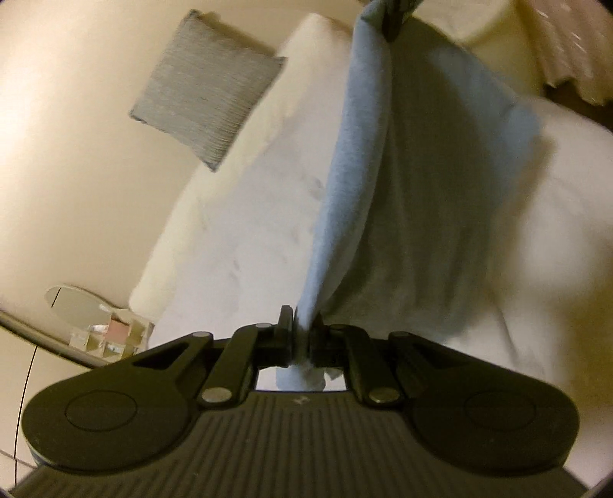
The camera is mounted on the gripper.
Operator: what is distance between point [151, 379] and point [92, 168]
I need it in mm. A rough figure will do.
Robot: 1195mm
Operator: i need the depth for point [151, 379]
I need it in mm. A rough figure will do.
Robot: 61mm
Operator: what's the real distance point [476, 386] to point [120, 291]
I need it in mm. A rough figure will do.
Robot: 1584mm
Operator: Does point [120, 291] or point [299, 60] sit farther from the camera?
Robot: Point [120, 291]
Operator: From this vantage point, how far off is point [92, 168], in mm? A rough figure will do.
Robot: 879mm
